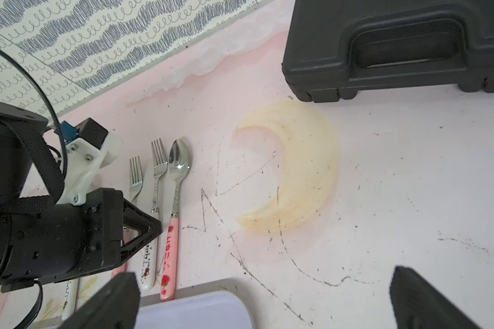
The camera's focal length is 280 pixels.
The spoon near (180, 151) — how far ahead of the fingertips along the approach axis? Answer in inches.
10.3
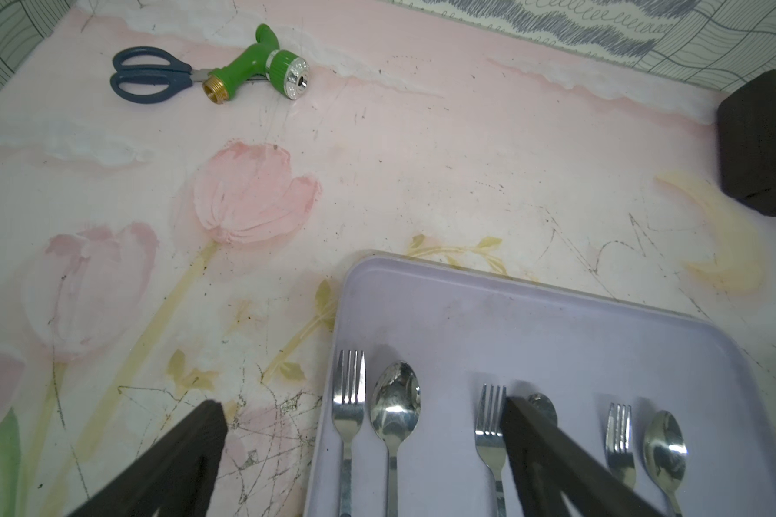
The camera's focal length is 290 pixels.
The fork near (349, 373) — how far ahead of the fingertips along the approach axis? Answer in inches.
3.8
